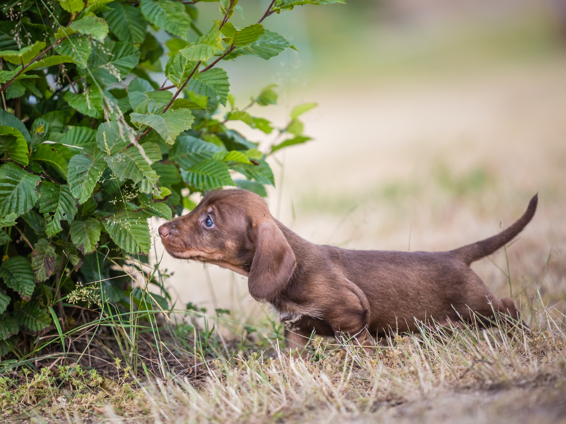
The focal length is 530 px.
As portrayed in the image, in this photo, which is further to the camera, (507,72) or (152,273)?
(507,72)

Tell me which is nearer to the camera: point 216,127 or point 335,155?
point 216,127

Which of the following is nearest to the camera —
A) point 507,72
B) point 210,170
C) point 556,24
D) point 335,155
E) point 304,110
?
point 210,170

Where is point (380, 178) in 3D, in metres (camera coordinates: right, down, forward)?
(1.74, -0.60, 9.48)

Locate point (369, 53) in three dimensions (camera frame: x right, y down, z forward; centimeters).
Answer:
(398, -735, 2448)

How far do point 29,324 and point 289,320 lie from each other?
4.96 ft

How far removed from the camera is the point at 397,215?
6.96 metres

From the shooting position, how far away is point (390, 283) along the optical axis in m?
3.50

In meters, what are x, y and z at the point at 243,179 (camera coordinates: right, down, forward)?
(-0.28, -0.24, 3.84)

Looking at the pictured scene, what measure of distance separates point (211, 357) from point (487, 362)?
69.6 inches

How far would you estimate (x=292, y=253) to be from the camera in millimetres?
3097

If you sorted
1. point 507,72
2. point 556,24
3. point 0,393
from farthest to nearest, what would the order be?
point 556,24 → point 507,72 → point 0,393

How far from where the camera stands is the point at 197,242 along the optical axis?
333cm

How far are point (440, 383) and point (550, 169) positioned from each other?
247 inches

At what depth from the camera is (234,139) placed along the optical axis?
3.74 m

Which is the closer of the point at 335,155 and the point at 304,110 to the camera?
the point at 304,110

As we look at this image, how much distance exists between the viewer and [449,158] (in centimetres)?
954

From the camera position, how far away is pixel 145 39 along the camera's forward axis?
3.38m

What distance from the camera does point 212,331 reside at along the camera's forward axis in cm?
335

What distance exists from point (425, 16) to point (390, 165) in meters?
19.4

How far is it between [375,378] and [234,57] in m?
1.70

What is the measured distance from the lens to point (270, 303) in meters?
3.31

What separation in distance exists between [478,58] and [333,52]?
7.12 meters
